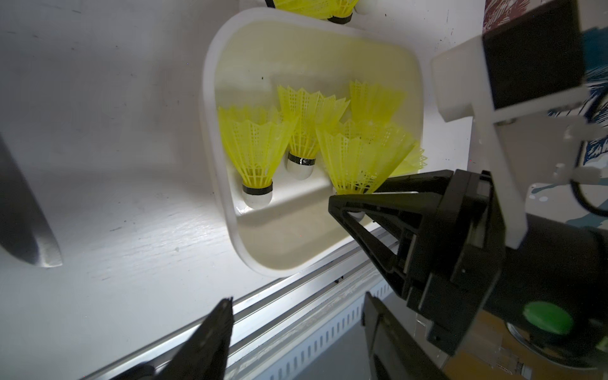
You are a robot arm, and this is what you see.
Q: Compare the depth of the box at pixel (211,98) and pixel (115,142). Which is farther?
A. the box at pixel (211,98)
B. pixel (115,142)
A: B
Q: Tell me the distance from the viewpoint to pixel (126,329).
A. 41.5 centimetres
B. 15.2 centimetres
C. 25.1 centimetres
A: B
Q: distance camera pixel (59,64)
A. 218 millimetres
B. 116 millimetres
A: B
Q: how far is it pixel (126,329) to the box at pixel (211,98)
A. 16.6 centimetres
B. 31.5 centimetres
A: A
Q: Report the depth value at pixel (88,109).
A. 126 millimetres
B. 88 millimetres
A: A
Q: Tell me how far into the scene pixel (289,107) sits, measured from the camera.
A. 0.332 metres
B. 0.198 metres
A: B
